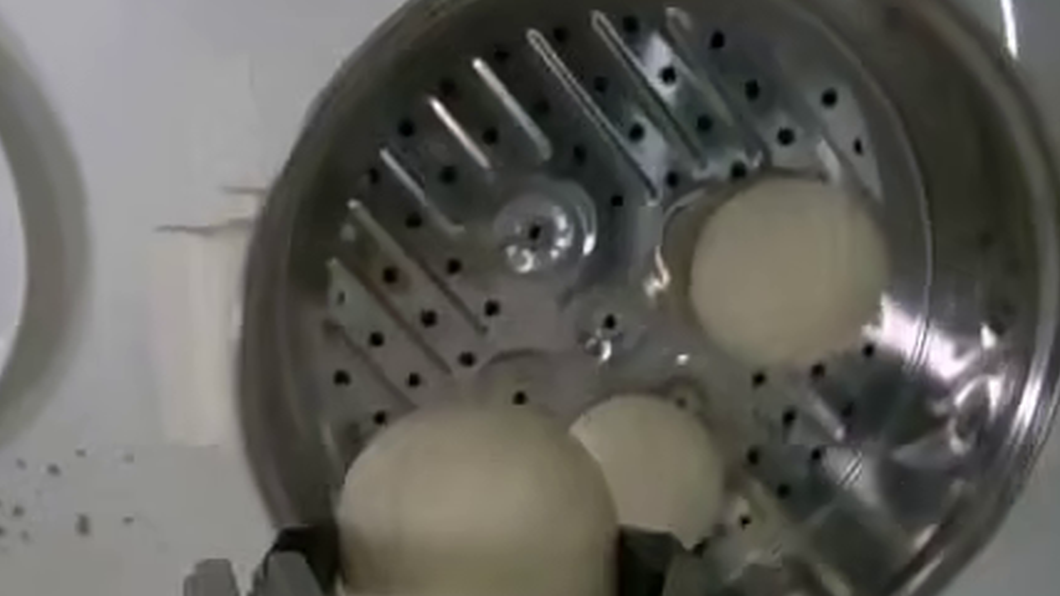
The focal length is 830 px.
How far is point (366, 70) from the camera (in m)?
0.257
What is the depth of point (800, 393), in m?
0.372
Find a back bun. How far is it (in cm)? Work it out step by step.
Pixel: (666, 460)
Endpoints: (622, 396), (697, 539)
Span in pixels = √((697 - 622)² + (539 - 396)²) = 161 px
Real span ≈ 6.8 cm
Depth = focal length × real span / span in pixels = 830 × 6.8 / 161 = 35.1 cm
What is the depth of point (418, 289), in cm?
35.0
